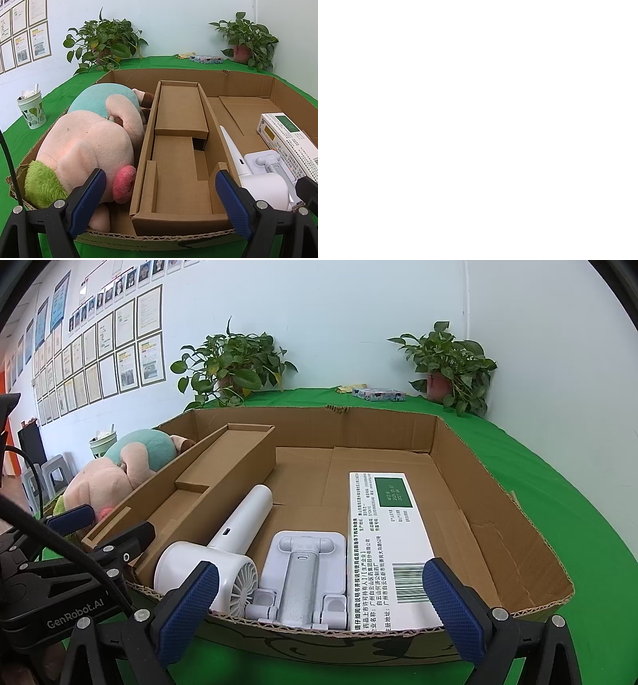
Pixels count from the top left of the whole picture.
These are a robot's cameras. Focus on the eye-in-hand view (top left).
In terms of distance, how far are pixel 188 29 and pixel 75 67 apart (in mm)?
843

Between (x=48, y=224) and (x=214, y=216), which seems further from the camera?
(x=214, y=216)

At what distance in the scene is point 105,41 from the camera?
0.712m

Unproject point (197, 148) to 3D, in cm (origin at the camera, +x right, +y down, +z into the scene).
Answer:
(4.9, 2.5, 20.1)

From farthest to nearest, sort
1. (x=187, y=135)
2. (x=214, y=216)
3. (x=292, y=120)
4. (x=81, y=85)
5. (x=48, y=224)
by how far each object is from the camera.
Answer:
(x=81, y=85)
(x=292, y=120)
(x=187, y=135)
(x=214, y=216)
(x=48, y=224)

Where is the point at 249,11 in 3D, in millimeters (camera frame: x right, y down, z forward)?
(628, -824, 771)

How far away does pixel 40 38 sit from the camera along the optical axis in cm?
86.9

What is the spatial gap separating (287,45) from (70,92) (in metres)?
1.083

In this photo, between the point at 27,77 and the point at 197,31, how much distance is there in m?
1.455

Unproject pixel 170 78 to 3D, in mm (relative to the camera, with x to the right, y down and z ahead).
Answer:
(24, -111, 338)

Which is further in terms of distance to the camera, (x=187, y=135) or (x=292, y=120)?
(x=292, y=120)

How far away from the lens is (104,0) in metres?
0.772

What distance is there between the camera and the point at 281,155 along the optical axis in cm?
17.5

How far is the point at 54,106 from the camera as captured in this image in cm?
38.4

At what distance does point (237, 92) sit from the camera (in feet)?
1.169

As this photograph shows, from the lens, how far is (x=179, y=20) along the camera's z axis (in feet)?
2.832

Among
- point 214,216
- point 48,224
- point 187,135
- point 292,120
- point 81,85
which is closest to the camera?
point 48,224

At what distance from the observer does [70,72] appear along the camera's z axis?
1044 millimetres

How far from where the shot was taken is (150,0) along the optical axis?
31.09 inches

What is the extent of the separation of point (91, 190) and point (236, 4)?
125.0 cm

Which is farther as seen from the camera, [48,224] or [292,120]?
[292,120]

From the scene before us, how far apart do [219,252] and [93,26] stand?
108.8cm

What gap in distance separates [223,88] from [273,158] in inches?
9.00
